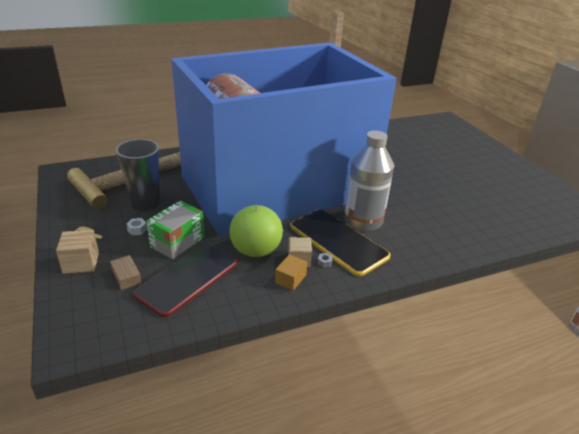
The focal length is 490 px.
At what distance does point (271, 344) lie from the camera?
5.222ft

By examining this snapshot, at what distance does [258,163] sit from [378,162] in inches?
7.14

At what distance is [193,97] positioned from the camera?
71.7 cm

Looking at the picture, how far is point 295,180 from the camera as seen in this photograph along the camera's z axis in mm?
775

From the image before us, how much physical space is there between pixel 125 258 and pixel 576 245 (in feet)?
2.377

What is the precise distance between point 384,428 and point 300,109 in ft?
3.390

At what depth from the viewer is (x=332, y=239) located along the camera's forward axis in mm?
760

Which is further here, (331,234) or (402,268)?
(331,234)

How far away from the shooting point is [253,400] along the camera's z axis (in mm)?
1423

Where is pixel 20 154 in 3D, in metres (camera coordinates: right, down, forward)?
(-1.406, -0.329, 2.538)

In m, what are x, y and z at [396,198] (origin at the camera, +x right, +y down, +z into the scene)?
(0.195, -0.034, 0.882)

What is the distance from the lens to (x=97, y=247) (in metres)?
0.713

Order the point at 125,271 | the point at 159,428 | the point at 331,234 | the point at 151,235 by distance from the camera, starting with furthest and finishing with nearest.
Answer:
the point at 159,428, the point at 331,234, the point at 151,235, the point at 125,271

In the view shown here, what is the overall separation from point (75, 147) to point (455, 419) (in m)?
2.254

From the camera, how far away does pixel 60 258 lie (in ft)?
2.179

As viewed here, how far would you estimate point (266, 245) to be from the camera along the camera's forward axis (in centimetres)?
69.3

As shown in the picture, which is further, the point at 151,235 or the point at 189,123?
the point at 189,123

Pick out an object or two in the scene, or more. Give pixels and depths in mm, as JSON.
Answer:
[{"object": "phone", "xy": [184, 279], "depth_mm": 670}, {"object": "cube", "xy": [300, 249], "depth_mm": 699}, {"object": "block", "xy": [77, 251], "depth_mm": 663}]
